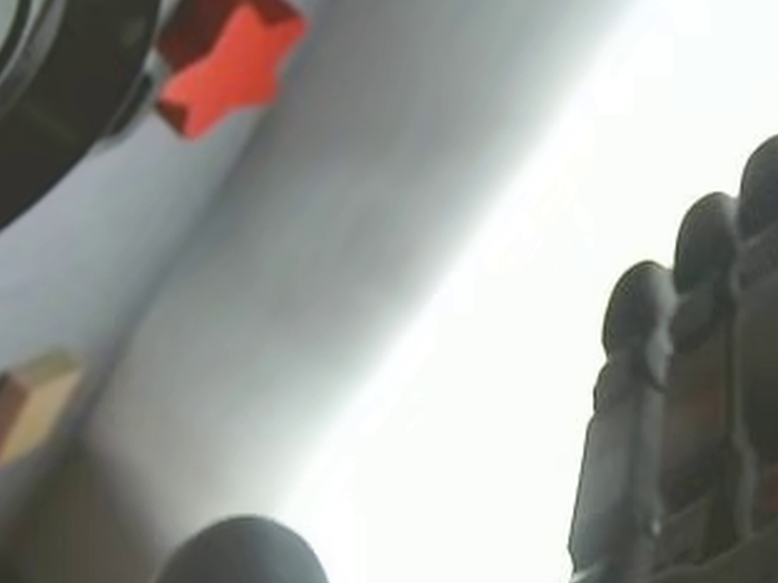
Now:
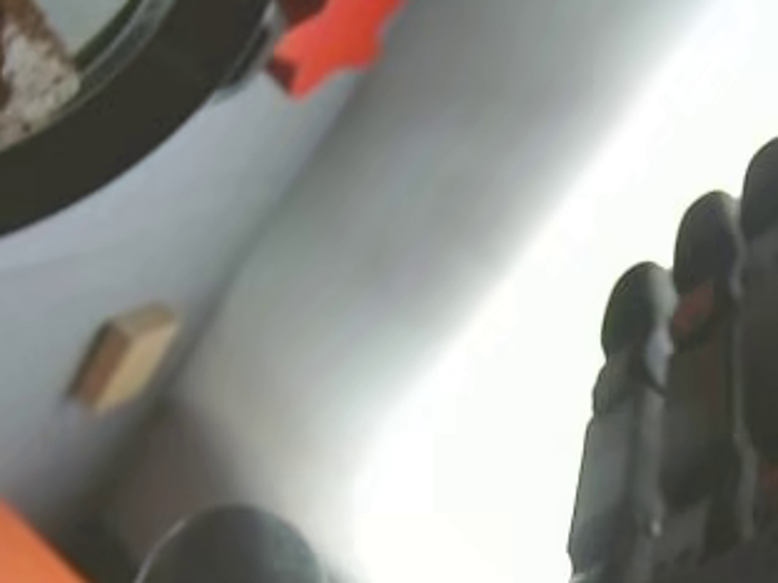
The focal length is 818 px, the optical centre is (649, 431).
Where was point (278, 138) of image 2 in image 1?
[175, 178]
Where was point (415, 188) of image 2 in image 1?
[325, 223]
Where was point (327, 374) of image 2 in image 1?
[244, 415]
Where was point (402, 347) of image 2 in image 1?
[321, 385]
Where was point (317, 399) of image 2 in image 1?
[234, 441]
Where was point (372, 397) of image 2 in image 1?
[292, 437]
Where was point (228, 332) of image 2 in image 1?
[136, 376]
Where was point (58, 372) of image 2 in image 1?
out of view
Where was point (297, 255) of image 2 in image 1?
[206, 295]
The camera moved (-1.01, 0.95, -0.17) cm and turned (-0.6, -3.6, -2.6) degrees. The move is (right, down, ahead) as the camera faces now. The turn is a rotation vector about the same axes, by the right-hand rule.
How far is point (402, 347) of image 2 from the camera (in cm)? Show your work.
Match in image 1: (321, 385)
Lens distortion: small
With the camera's turn undone = (321, 385) rotated by (0.6, 3.6, 2.6) degrees = (382, 364)
Shift in x = 382 - 402 = -20 px
Pixels from centre = 382 - 649 = -267 px
Depth = (focal length * move right - pixels from centre * move ahead) / shift = (818 * (-1.01) - (-267) * (-0.17)) / (-20) = (-826.18 - 45.39) / (-20) = -871.57 / (-20) = 43.6 cm
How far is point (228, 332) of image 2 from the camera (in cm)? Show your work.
Match in image 1: (136, 376)
Lens distortion: small
With the camera's turn undone = (136, 376) rotated by (0.6, 3.6, 2.6) degrees = (208, 348)
Shift in x = 208 - 228 = -20 px
Pixels from centre = 208 - 649 = -441 px
Depth = (focal length * move right - pixels from centre * move ahead) / shift = (818 * (-1.01) - (-441) * (-0.17)) / (-20) = (-826.18 - 74.97) / (-20) = -901.15 / (-20) = 45.1 cm
